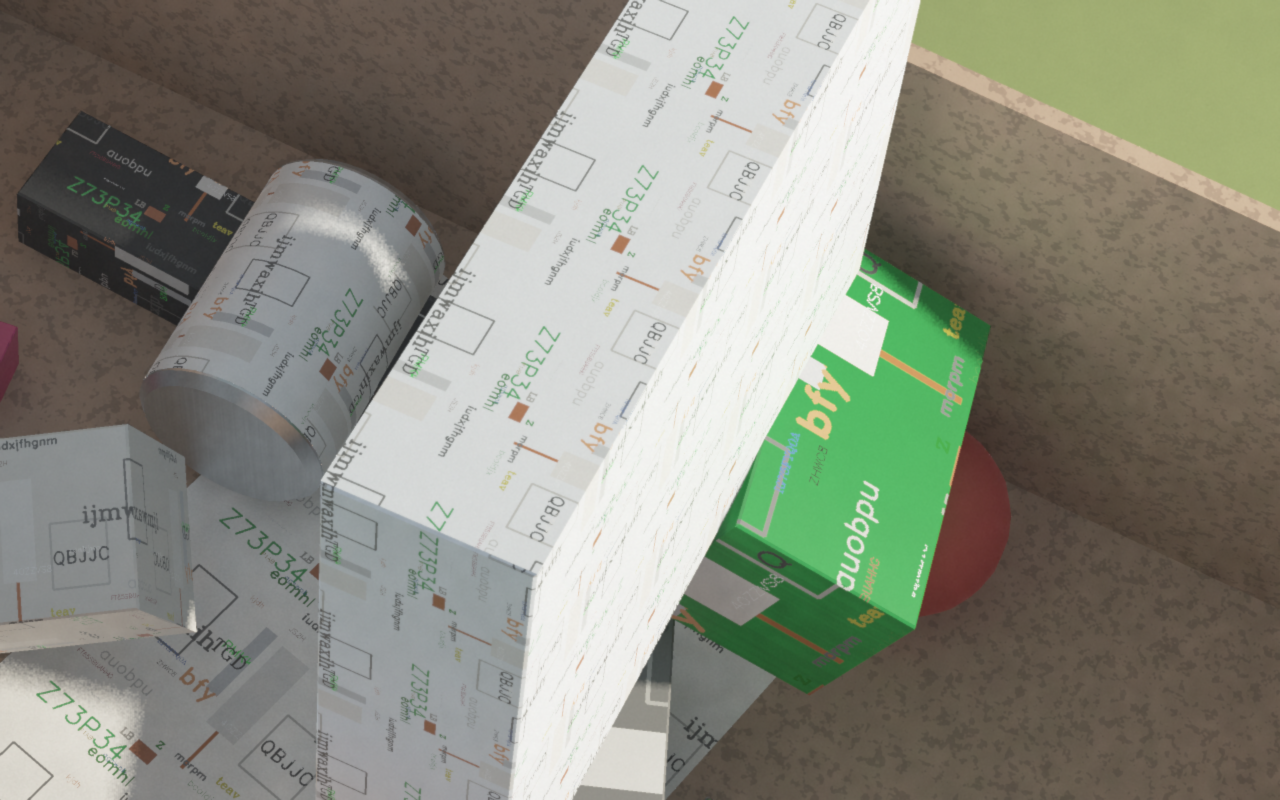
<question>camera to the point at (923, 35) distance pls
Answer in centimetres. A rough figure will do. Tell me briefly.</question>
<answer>Maybe 256 cm.</answer>
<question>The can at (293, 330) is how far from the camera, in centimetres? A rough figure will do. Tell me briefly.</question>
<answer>Close to 117 cm.</answer>
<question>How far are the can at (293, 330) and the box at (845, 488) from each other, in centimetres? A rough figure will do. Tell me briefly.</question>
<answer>Just about 22 cm.</answer>
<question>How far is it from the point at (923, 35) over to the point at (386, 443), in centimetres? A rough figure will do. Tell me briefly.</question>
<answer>178 cm or so.</answer>
